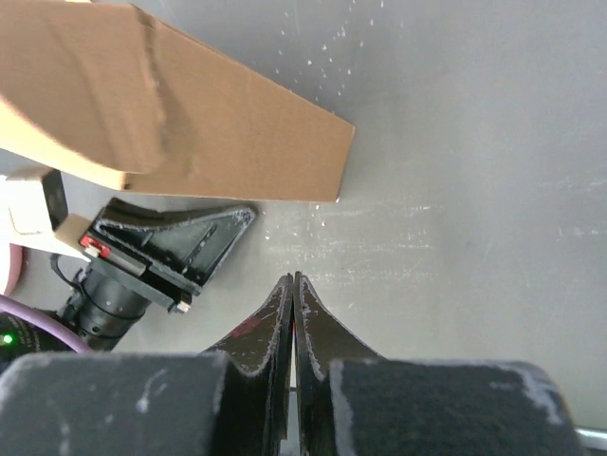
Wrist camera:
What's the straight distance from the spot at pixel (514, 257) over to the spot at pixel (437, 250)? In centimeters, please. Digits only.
4.7
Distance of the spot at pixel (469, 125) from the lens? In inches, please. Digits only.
9.5
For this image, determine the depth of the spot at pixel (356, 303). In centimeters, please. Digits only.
29.2
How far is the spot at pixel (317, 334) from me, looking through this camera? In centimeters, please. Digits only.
8.7
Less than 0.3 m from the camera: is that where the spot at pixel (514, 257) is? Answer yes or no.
yes
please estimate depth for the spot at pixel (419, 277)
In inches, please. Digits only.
10.5
